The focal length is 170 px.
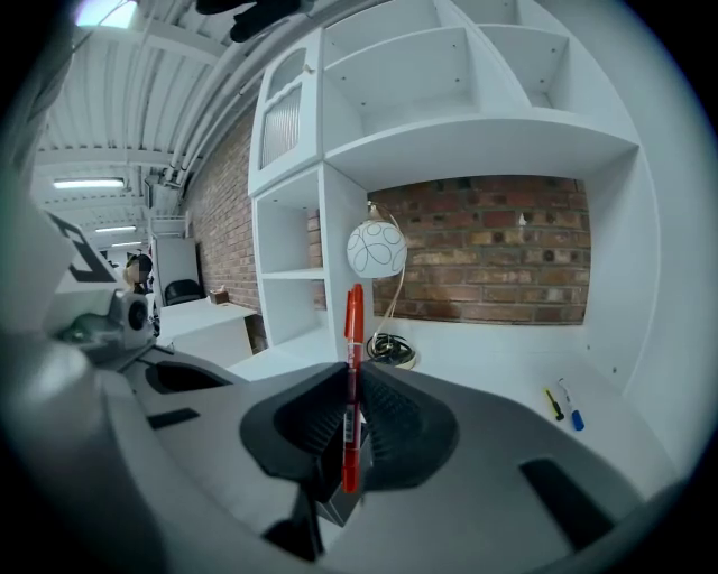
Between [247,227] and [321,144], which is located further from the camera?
[247,227]

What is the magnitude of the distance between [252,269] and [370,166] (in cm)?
104.9

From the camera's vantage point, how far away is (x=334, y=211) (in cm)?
36.9

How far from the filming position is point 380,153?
12.13 inches

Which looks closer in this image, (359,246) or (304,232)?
(359,246)

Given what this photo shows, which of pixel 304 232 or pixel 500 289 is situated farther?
pixel 304 232

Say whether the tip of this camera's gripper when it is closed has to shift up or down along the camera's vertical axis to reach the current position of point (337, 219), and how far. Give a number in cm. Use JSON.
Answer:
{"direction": "up", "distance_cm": 19.3}

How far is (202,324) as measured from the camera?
78.8 centimetres

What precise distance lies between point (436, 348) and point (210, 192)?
2438mm

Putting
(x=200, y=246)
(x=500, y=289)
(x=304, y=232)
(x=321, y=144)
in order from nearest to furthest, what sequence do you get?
(x=321, y=144)
(x=500, y=289)
(x=304, y=232)
(x=200, y=246)

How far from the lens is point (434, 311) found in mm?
548

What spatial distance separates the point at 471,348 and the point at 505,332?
108mm

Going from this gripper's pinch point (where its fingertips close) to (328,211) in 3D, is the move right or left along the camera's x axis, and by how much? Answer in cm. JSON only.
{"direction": "left", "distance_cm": 5.5}

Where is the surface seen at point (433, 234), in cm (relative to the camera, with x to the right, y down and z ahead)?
(25.2, -14.7, 51.7)

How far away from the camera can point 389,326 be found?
549mm

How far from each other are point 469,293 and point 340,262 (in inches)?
16.57

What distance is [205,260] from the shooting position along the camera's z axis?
1.649 m

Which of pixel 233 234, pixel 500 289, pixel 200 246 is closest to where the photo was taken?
pixel 500 289

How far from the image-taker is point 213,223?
140.2cm

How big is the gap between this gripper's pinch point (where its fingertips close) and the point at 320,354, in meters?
0.420

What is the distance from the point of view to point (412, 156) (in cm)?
31.7

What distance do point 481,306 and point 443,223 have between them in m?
0.296

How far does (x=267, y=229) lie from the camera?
49.6cm

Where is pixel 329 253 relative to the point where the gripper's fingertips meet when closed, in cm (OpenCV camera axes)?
(-5.2, -10.8, 24.8)

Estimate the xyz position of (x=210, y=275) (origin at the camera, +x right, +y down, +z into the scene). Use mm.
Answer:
(-1693, -49, 1598)

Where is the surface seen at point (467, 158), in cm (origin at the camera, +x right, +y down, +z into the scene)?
(25.3, -27.7, 29.7)

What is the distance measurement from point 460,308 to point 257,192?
742 millimetres
